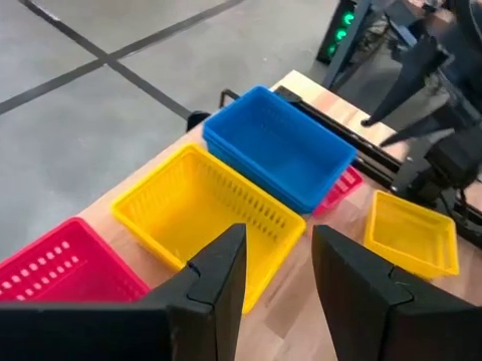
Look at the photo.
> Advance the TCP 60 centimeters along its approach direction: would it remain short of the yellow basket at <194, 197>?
No
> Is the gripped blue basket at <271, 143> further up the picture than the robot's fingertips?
Yes
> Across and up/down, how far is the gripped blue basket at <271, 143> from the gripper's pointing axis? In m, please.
0.013 meters to the right and 0.056 meters down
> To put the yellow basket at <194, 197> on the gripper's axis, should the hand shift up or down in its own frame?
Down
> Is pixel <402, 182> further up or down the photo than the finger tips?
Up
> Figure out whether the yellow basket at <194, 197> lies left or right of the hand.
Left
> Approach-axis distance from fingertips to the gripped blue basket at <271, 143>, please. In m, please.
~0.388 meters
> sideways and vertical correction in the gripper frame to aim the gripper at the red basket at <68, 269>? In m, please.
0.185 meters to the left and 0.123 meters down
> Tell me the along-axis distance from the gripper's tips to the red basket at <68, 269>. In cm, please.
~15.9 centimeters
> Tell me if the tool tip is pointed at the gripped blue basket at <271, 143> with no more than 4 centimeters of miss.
No
